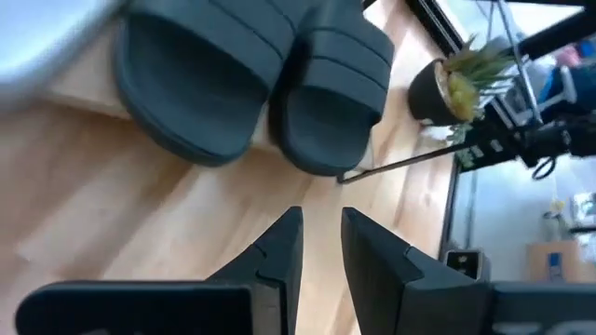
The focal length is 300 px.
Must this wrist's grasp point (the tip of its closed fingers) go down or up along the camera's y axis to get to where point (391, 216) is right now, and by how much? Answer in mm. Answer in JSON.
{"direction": "down", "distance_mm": 37}

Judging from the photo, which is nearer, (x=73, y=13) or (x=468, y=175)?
(x=73, y=13)

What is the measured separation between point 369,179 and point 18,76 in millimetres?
316

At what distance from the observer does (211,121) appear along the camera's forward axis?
17.4 centimetres

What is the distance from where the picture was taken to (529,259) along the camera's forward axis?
113.55 inches

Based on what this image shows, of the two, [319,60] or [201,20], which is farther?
[319,60]

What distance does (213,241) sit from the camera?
0.234 metres

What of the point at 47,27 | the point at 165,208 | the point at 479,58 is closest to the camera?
the point at 47,27

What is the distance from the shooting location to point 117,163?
0.208 m

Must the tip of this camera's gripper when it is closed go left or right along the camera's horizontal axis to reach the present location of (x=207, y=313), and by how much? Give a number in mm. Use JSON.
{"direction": "left", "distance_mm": 21}

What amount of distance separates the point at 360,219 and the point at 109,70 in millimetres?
168

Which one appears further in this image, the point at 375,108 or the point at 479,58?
the point at 479,58

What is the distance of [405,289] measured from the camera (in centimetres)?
5.7

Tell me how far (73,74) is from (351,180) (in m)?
0.247

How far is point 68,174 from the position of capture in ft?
0.622

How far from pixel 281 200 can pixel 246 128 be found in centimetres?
11.2

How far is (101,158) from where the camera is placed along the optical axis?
203 millimetres

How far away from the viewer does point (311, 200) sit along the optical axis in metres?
0.302

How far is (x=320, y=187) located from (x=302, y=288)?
0.101 meters

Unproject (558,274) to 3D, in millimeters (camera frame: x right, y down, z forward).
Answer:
(2274, 922, 2627)

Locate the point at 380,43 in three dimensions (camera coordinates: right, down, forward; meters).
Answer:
(0.065, -0.102, 0.241)

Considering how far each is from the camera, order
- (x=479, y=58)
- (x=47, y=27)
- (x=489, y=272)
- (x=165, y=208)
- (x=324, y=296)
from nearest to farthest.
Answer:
1. (x=47, y=27)
2. (x=165, y=208)
3. (x=324, y=296)
4. (x=489, y=272)
5. (x=479, y=58)

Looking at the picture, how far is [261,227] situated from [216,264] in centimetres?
4.9

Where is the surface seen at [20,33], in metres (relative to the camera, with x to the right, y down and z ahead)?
(-0.125, -0.061, 0.134)

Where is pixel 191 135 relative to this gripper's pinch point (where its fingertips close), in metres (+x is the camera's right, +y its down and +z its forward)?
(-0.070, -0.038, 0.056)

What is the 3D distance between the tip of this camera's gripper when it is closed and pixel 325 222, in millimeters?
199

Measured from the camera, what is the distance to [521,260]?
2.772 m
